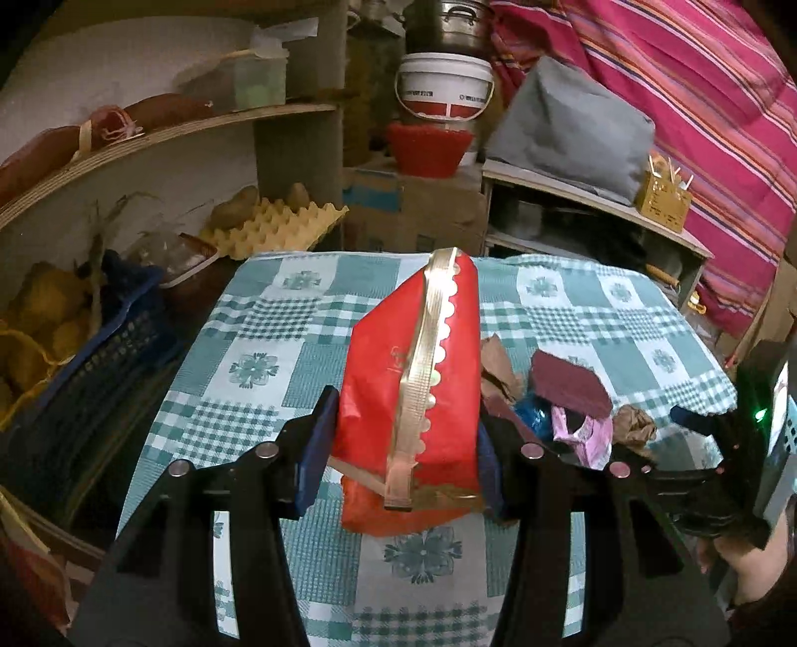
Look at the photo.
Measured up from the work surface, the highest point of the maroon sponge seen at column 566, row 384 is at 2.5 inches.
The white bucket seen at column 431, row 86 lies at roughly 27.9 inches from the camera.
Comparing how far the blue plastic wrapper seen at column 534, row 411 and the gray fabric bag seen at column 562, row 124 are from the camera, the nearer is the blue plastic wrapper.
